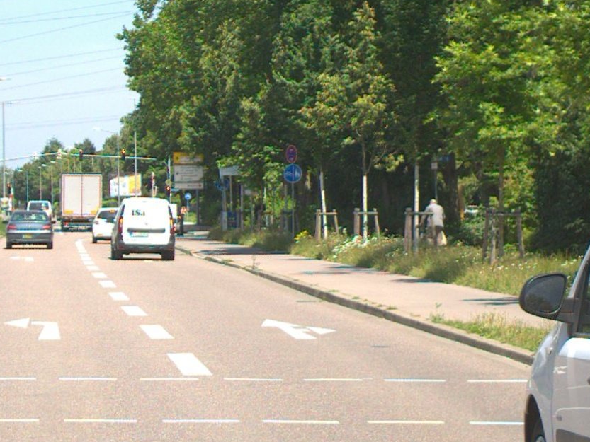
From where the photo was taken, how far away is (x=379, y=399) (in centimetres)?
1902

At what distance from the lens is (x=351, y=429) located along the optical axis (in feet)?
54.6

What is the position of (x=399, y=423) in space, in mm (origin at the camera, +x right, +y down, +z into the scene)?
(734, 1410, 17041)

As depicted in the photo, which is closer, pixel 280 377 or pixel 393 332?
pixel 280 377

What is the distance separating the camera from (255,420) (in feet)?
56.2

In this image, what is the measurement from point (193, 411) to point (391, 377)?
3.97m

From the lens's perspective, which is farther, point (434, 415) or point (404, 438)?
point (434, 415)

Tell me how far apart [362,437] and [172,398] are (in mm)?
3142

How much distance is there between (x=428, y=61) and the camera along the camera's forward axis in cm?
5249

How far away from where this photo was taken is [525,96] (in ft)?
140

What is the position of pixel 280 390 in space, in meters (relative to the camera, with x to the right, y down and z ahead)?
(-0.12, 1.37, 19.78)

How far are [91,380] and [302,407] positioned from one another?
9.77ft

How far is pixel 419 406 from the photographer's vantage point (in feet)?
60.6

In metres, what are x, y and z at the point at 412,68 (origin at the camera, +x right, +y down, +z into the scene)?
(2.54, -3.27, 52.72)

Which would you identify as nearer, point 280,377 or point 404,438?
point 404,438

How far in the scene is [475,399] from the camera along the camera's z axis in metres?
19.1

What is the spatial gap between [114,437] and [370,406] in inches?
125

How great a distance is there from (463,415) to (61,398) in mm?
3133

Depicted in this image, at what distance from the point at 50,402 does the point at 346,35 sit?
2069 inches

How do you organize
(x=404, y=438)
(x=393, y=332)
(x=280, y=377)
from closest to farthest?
(x=404, y=438), (x=280, y=377), (x=393, y=332)

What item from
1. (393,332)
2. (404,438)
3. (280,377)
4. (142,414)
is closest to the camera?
(404,438)

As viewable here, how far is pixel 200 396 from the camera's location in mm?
19268

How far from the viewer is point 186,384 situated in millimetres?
20242
